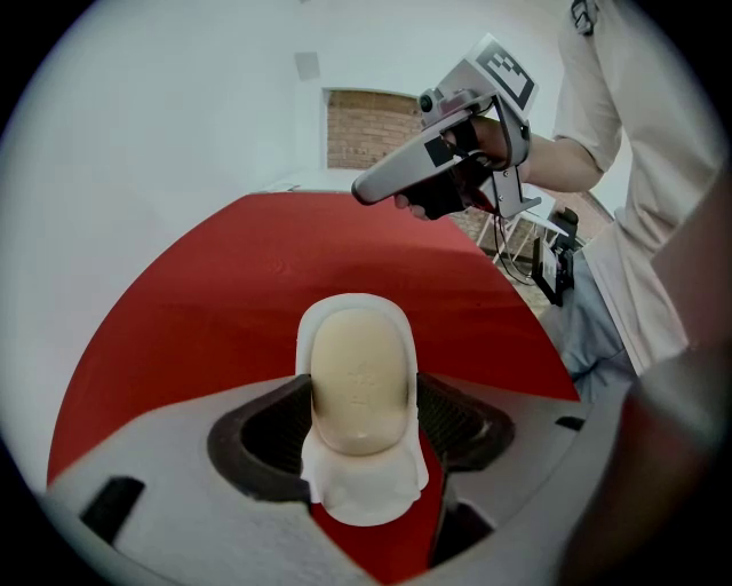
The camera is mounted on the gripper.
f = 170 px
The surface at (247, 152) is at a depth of 52 cm.
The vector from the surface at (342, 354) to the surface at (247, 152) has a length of 90 cm.
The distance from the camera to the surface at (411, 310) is 22 cm.
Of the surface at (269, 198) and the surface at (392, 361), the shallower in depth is the surface at (392, 361).
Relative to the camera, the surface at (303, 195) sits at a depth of 59 cm.
